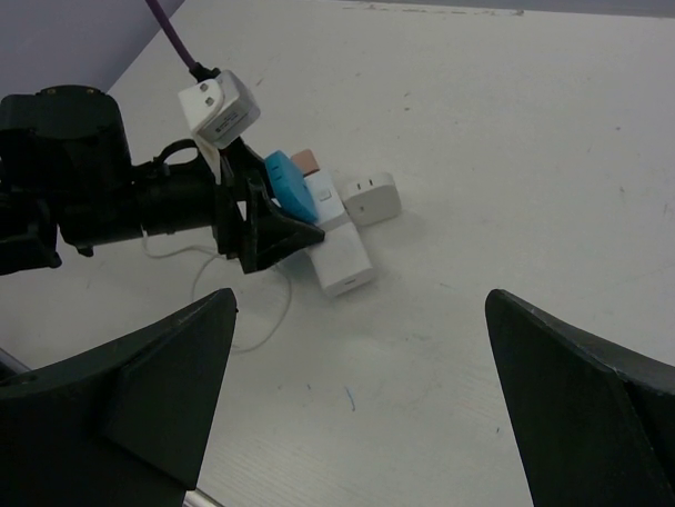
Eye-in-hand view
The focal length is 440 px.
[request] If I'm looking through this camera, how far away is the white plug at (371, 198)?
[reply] 453mm
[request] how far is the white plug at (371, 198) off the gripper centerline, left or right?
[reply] right by 8mm
